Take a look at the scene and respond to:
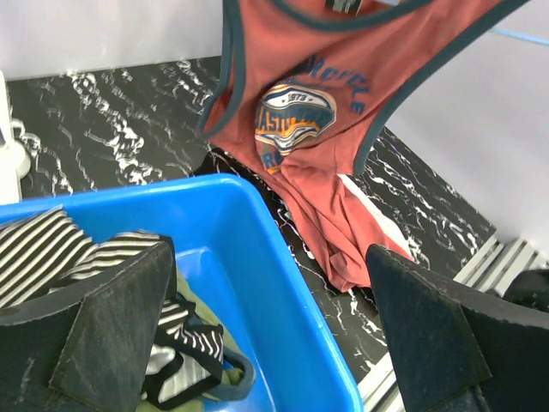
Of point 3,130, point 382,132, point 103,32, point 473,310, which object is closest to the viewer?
point 473,310

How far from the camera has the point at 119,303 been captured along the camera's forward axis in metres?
0.097

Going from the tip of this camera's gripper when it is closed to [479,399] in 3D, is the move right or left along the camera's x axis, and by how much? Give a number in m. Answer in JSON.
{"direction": "right", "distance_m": 0.046}

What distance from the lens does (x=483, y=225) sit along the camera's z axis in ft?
2.372

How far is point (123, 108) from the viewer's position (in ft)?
1.961

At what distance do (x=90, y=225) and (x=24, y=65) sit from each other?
1.303 feet

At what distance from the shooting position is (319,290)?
1.642ft

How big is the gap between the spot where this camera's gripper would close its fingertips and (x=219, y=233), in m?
0.315

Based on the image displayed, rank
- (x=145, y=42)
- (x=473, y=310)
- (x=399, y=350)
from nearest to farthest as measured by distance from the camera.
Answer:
1. (x=473, y=310)
2. (x=399, y=350)
3. (x=145, y=42)

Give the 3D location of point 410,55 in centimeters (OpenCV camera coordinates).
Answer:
(15.6, -17.8, 38.4)

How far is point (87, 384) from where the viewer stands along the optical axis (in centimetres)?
8.1

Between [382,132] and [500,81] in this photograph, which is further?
[382,132]

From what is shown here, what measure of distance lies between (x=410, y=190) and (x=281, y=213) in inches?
12.56

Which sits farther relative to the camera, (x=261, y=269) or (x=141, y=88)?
(x=141, y=88)

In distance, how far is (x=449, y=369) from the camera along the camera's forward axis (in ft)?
0.265

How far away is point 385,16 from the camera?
1.174ft

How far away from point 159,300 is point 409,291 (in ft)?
0.304

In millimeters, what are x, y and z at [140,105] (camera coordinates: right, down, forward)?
(-251, -193, 616)

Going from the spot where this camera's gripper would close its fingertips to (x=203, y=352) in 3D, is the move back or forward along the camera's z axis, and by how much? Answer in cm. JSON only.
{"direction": "forward", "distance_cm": 12.5}

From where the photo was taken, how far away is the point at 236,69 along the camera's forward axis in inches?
16.71

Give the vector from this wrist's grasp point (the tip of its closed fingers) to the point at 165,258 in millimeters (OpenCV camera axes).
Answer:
(-44, 1, -10)

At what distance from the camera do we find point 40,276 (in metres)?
0.264

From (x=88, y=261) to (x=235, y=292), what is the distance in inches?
8.68

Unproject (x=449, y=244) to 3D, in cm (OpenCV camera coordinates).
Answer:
(34.0, 6.9, 65.2)

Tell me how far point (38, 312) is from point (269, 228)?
31.1 centimetres

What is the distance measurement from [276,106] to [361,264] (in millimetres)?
261
